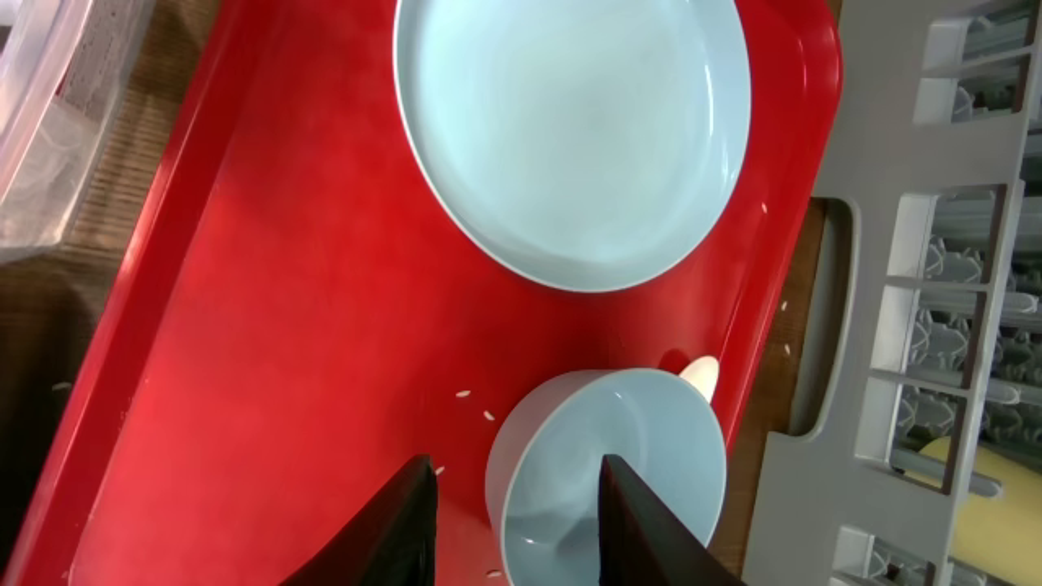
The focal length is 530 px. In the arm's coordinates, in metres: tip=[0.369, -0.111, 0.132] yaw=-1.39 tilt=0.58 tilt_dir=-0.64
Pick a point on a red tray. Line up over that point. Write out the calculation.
Red tray: pixel (313, 310)
Going straight down, the gripper lands at: (375, 352)
Offset right in the picture ≈ -0.024 m
Offset up in the picture ≈ 0.019 m
Picture right, in the arm's axes = (cos(yaw), sin(yaw)) = (cos(-1.39), sin(-1.39)) = (0.180, -0.984)
Picture up, in the arm's axes = (-sin(yaw), cos(yaw)) = (0.984, 0.180)
Move = offset right × picture right + offset up × picture up = -0.024 × (0.180, -0.984) + 0.019 × (0.984, 0.180) = (0.014, 0.027) m
Target = tip + move = (0.369, -0.111) + (0.014, 0.027) = (0.383, -0.084) m
Length of the move = √(0.014² + 0.027²) = 0.030 m
Already lined up (within 0.02 m)? 0.030 ≥ 0.02, so no
